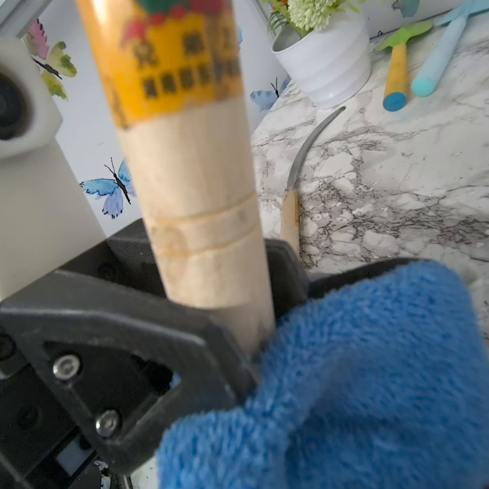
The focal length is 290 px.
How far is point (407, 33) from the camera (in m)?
0.40
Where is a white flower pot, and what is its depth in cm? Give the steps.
Location: (327, 63)
Edges: (318, 31), (336, 105)
Size in pixels = sqrt((336 - 318)^2 + (105 - 31)^2) = 76 px
True size ≈ 10.7 cm
Depth = focal length * true size / size in pixels = 290 * 10.7 / 76 = 40.8 cm
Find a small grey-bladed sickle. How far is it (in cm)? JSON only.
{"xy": [321, 126], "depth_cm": 45.3}
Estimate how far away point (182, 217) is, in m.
0.05
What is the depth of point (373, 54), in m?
0.46
